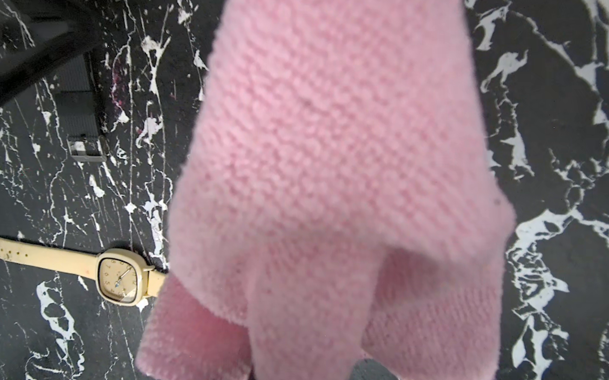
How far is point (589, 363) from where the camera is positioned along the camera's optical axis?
6.49 inches

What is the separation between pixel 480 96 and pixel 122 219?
217mm

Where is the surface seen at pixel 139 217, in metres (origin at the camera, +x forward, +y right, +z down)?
(0.183, -0.105, 0.016)

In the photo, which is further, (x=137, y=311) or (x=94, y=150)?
(x=137, y=311)

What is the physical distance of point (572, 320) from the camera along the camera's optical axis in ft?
0.527

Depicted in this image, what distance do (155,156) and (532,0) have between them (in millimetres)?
210

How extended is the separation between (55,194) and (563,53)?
0.976 feet

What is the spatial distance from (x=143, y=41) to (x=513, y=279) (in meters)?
0.238

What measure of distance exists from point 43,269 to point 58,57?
0.527 ft

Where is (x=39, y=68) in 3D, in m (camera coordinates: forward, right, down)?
(0.106, -0.102, -0.044)

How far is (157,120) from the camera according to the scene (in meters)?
0.166

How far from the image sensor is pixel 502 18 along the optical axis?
13.0 cm

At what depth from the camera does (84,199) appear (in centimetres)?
18.6

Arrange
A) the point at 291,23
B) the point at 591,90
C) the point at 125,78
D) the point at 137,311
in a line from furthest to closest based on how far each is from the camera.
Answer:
the point at 137,311 > the point at 125,78 > the point at 591,90 > the point at 291,23

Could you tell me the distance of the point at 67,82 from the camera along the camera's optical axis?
166 millimetres

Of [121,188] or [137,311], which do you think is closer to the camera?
[121,188]

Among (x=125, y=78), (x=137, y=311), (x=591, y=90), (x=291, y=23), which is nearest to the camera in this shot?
(x=291, y=23)

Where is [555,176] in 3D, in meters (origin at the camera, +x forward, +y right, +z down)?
(0.144, 0.125, -0.007)

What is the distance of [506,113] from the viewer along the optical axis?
0.460 feet

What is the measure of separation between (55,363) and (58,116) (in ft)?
0.572

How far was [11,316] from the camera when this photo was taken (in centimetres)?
21.9

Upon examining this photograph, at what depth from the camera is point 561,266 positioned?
0.507 ft

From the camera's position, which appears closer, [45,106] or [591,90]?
[591,90]
